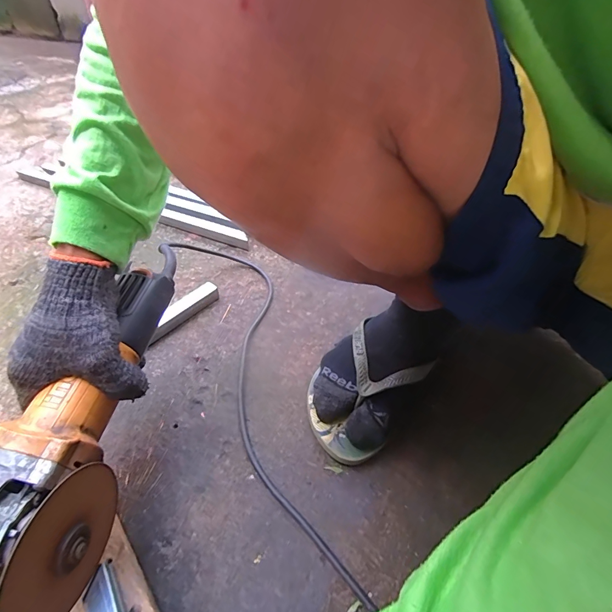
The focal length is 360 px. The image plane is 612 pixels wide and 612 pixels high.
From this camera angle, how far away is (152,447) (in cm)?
36.2

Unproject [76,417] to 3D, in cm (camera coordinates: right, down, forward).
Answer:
(-17.3, 8.4, 26.3)

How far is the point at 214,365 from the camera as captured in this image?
0.44 meters

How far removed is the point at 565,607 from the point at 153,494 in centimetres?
31.9

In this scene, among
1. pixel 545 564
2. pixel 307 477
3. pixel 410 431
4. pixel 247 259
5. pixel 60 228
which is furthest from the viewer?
pixel 247 259

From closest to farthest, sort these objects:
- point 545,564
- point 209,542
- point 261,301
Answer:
point 545,564 → point 209,542 → point 261,301

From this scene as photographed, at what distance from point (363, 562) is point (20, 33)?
293.3 cm

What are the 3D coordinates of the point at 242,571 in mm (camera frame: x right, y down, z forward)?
(-53, 220, 293)

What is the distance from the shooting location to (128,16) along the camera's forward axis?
102 mm

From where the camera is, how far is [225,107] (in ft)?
0.37

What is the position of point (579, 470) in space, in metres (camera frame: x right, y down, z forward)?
(0.117, 0.071, 0.159)

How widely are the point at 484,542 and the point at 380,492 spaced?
181 mm

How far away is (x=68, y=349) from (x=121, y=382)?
0.04m

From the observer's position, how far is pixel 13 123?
3.397 ft

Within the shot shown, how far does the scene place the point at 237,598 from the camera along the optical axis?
0.28m

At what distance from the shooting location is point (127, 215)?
30.8cm

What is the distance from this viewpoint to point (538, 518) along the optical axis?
162 mm

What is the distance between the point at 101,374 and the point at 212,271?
0.32 metres

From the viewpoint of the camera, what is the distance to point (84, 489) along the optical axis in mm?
235

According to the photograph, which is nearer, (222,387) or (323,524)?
(323,524)

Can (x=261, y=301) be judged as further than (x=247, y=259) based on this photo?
No

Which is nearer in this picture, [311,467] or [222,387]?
[311,467]

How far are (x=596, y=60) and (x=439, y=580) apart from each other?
0.25 meters
